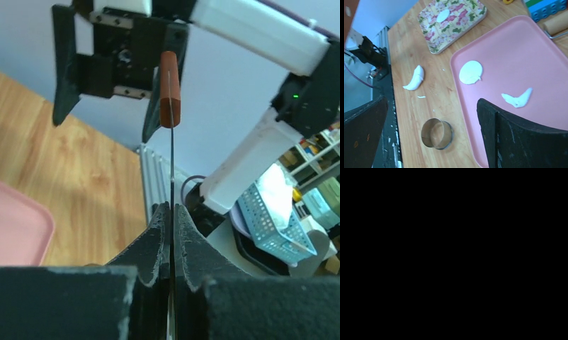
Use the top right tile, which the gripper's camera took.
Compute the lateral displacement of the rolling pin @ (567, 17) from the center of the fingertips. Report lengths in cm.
Right by 24.7 centimeters
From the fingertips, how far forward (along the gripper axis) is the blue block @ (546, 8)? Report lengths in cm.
~23.9 centimeters
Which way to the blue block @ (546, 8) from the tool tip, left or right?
Right
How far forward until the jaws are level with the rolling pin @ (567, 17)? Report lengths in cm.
~19.1 centimeters
